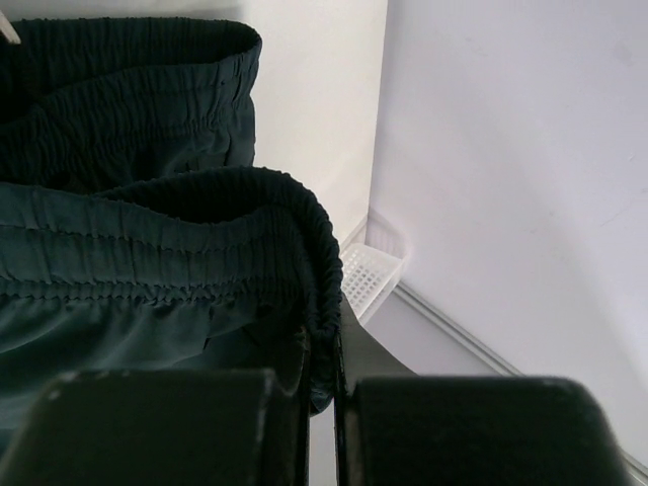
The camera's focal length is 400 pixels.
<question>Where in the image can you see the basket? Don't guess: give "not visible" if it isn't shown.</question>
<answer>[370, 274]</answer>
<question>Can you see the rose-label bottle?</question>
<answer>No</answer>
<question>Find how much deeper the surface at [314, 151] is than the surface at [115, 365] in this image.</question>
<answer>The surface at [314, 151] sits 23.5 cm further back.</answer>
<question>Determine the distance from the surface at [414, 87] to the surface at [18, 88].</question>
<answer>Somewhere around 34.3 cm.</answer>
